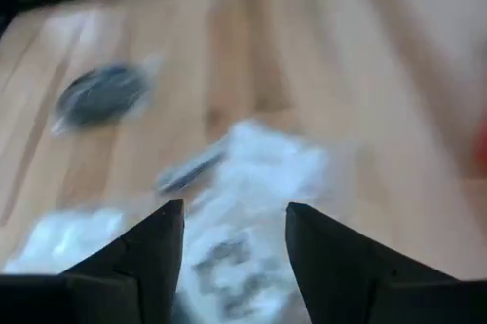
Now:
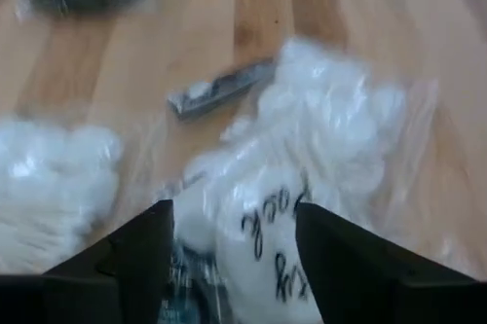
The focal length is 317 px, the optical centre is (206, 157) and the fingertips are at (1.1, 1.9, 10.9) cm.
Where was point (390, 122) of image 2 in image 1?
[314, 178]
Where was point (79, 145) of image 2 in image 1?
[97, 223]
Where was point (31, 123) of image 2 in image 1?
[66, 213]
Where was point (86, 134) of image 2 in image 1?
[102, 214]
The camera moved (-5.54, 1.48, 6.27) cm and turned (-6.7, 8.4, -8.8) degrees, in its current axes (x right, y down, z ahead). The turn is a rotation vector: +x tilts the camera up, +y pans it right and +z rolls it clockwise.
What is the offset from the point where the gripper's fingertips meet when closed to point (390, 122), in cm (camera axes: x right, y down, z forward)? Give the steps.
Same point in image 1: (314, 178)
Lens distortion: small
Without the rotation = (314, 178) rotated by (6.7, -8.4, 8.8) degrees = (263, 153)
Disparity in x = 263 − 390 = -127 px
Pixels from centre = 263 − 206 = 57 px
Depth = (focal length × move right − pixels from centre × move ahead) ÷ disparity = (317 × (-5.54) − 57 × 6.27) ÷ (-127) = (-1756.18 − 357.39) ÷ (-127) = -2113.57 ÷ (-127) = 16.6 cm
Right of the camera = (x − centre x) × depth ÷ focal length = (390 − 206) × 16.6 ÷ 317 = 9.6 cm
Down from the camera = (y − centre y) × depth ÷ focal length = (122 − 157) × 16.6 ÷ 317 = -1.8 cm
Offset = (right, down, depth) − fingertips = (9.6, -1.8, 16.6) − (1.1, 1.9, 10.9) = (8.5, -3.7, 5.7) cm
Would the fingertips close on that exact spot? no
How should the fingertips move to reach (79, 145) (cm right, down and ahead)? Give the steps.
Same point in image 1: (97, 223)
Lens distortion: small
Without the rotation = (97, 223) rotated by (6.7, -8.4, 8.8) degrees = (37, 166)
Disparity in x = 37 − 79 = -42 px
Pixels from centre = 37 − 206 = -169 px
Depth = (focal length × move right − pixels from centre × move ahead) ÷ disparity = (317 × (-5.54) − (-169) × 6.27) ÷ (-42) = (-1756.18 − (-1059.63)) ÷ (-42) = -696.55 ÷ (-42) = 16.6 cm
Right of the camera = (x − centre x) × depth ÷ focal length = (79 − 206) × 16.6 ÷ 317 = -6.7 cm
Down from the camera = (y − centre y) × depth ÷ focal length = (145 − 157) × 16.6 ÷ 317 = -0.6 cm
Offset = (right, down, depth) − fingertips = (-6.7, -0.6, 16.6) − (1.1, 1.9, 10.9) = (-7.8, -2.5, 5.7) cm
Would the fingertips close on that exact spot? no
